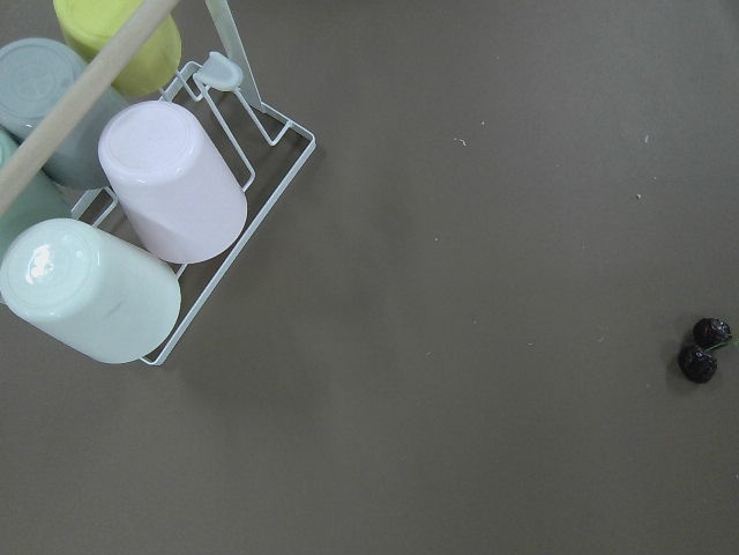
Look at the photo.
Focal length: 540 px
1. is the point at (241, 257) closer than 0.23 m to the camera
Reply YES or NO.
NO
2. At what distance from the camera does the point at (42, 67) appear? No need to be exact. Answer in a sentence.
From the look of it, the point at (42, 67) is 0.30 m from the camera.
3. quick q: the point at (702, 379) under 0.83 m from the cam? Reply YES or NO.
YES
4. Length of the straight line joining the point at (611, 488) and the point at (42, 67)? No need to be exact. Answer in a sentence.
The point at (42, 67) lies at a distance from the point at (611, 488) of about 0.48 m.
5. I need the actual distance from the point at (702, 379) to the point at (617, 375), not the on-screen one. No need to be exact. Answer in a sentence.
Measured point to point, the point at (702, 379) and the point at (617, 375) are 0.06 m apart.
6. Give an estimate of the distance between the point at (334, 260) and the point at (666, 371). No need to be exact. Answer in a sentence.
The distance of the point at (334, 260) from the point at (666, 371) is about 0.29 m.
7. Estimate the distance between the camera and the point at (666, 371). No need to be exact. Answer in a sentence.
The point at (666, 371) is at a depth of 0.44 m.
